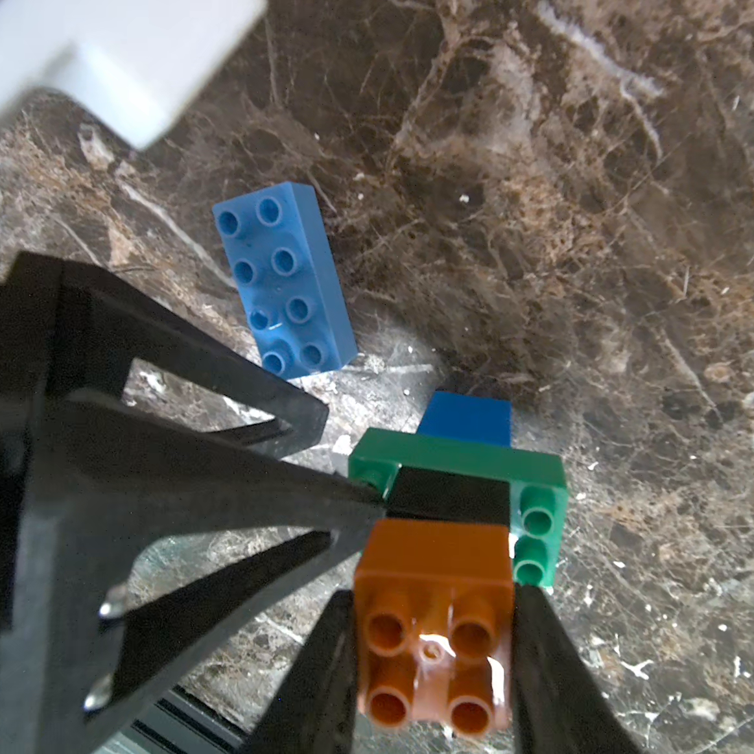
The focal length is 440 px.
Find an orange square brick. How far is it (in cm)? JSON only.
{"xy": [434, 582], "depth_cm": 8.4}
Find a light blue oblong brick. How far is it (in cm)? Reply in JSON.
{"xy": [284, 278], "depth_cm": 16.0}
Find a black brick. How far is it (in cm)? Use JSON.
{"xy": [450, 496], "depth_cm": 11.4}
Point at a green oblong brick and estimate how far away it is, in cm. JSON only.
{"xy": [541, 513], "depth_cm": 12.3}
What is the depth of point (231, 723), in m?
0.258
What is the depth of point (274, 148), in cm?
16.6
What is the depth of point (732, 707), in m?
0.198
